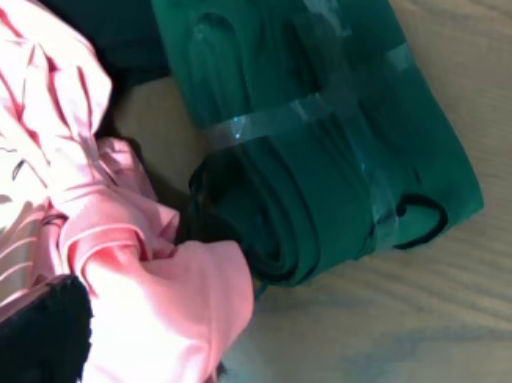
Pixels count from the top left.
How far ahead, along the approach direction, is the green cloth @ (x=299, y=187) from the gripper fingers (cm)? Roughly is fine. 12
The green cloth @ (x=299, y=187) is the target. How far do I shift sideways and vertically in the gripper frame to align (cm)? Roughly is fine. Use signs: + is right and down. -1, 6
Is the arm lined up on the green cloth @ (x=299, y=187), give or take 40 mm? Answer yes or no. No.
